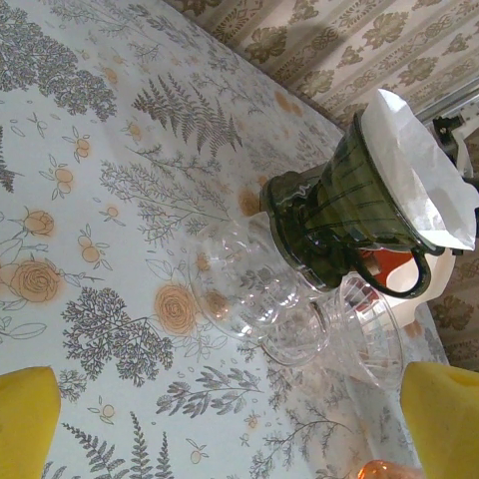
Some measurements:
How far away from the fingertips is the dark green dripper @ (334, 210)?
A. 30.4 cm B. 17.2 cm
B. 17.2 cm
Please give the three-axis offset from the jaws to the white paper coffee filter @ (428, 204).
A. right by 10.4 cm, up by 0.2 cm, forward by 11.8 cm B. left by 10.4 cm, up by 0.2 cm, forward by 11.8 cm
A. right by 10.4 cm, up by 0.2 cm, forward by 11.8 cm
